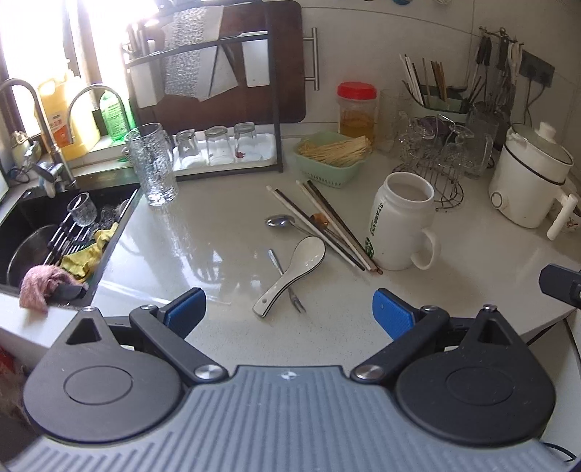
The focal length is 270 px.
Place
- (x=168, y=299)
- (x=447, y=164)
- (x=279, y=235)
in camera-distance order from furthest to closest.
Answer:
(x=447, y=164), (x=279, y=235), (x=168, y=299)

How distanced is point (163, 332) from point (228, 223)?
40.7 centimetres

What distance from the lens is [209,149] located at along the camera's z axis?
0.60 metres

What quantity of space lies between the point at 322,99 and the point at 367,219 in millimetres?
356

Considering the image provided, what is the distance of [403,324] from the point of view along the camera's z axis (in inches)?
4.02

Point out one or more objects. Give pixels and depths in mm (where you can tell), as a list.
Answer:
- sink (65, 225): 539 mm
- pale countertop (203, 247): 435 mm
- tall textured glass (153, 163)
- metal spoon (280, 220): 462 mm
- white ceramic spoon (294, 272): 378 mm

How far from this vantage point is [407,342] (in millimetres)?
72

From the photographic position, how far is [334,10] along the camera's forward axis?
468 millimetres

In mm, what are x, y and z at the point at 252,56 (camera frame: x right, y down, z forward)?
(-68, -312, 418)

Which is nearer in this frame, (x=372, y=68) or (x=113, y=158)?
(x=372, y=68)

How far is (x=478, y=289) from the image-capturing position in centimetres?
34.4

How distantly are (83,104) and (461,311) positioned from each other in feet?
3.53

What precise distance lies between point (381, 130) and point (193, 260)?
1.699ft

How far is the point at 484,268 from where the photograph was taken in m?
0.37

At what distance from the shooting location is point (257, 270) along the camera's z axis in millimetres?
398

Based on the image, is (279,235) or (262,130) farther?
(262,130)

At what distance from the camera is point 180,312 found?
106mm

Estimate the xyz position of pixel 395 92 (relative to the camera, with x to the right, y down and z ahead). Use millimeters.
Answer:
(258, -333, 569)
